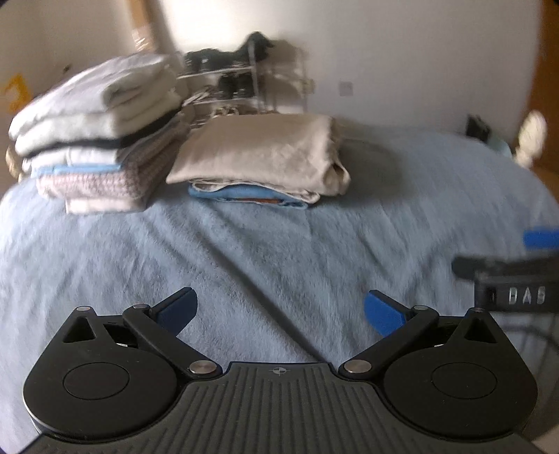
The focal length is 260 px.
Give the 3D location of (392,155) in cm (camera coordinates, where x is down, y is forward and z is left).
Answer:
(-15.5, 49.2, -23.1)

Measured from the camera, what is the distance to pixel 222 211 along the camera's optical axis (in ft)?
1.265

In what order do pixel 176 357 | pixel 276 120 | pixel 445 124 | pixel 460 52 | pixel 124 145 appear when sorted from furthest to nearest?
pixel 445 124, pixel 460 52, pixel 276 120, pixel 124 145, pixel 176 357

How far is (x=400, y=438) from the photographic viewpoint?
0.036 m

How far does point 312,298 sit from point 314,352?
0.062 meters

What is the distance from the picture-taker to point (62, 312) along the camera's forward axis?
272 millimetres

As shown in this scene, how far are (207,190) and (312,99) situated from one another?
48.15 inches

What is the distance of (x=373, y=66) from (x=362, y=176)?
3.656ft

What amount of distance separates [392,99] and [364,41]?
14.81 inches

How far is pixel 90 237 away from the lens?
1.223 ft

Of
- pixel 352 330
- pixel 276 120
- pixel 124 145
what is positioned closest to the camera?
pixel 352 330

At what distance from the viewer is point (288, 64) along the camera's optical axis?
1209 millimetres

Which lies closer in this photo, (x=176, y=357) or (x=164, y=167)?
(x=176, y=357)

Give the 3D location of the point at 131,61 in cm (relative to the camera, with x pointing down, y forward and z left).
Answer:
(-28.8, 32.6, 25.3)

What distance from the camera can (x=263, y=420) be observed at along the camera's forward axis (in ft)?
0.145

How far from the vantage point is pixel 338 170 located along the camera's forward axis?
33.4cm

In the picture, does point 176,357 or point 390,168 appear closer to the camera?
point 176,357

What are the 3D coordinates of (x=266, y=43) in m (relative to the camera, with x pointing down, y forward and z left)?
(-0.906, 1.039, 0.067)

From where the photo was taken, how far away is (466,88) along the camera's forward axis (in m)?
1.094

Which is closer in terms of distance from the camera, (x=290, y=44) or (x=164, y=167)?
(x=164, y=167)

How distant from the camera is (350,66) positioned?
45.93 inches

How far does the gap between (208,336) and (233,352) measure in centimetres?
3.3

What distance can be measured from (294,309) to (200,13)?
60.78 inches
